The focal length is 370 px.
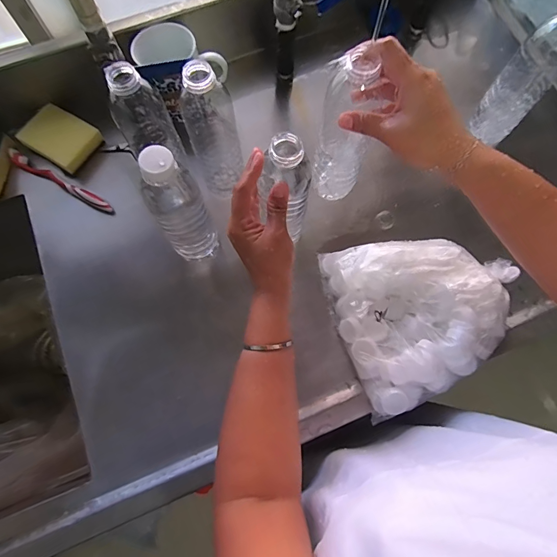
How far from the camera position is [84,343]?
0.491 m

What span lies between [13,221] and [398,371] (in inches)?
29.84

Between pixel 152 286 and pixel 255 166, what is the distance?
25.1 cm

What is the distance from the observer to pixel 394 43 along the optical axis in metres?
0.331

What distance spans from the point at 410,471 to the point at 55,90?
0.702 meters

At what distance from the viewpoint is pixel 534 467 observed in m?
0.256

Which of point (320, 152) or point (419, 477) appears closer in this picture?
point (419, 477)

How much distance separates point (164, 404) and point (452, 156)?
0.441 metres

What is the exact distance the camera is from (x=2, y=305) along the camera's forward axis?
71.3 centimetres

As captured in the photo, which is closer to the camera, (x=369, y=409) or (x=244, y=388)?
(x=244, y=388)

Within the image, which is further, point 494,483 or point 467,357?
point 467,357

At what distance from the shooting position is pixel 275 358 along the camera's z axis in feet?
1.219

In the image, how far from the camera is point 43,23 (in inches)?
22.45

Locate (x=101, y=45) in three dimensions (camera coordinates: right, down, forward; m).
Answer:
(-0.213, -0.280, 0.448)

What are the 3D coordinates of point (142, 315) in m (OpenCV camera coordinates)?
(-0.187, 0.052, 0.507)

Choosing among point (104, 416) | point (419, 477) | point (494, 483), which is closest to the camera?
point (494, 483)

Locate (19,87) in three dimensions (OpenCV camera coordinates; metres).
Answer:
(-0.387, -0.285, 0.554)

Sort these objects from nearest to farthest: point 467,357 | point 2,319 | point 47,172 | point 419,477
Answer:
point 419,477 → point 467,357 → point 47,172 → point 2,319

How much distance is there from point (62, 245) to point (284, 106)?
0.442 meters

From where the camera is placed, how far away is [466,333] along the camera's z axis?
16.39 inches

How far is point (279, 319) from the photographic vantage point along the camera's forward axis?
38.4 centimetres

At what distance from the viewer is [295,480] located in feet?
1.132

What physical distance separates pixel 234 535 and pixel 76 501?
0.266 meters
